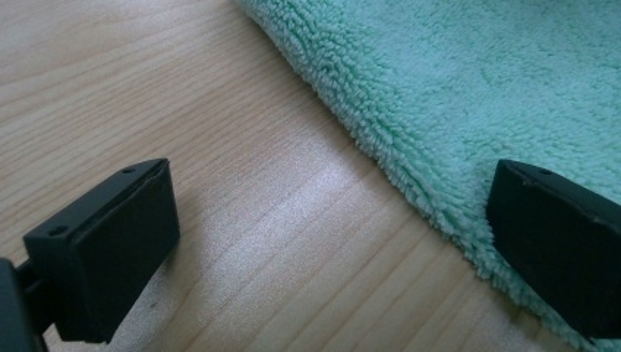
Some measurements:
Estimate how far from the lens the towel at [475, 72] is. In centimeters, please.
10.6 centimeters.
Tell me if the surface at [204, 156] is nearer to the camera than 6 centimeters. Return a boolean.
False
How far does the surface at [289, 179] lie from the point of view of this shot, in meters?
0.103 meters.
